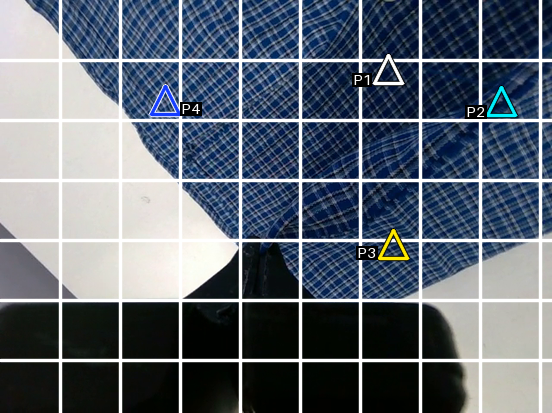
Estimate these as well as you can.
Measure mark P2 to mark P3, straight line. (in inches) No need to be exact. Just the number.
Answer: 3
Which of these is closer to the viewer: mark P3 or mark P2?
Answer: mark P2
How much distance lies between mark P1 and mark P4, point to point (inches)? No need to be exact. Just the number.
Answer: 5
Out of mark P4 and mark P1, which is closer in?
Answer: mark P1
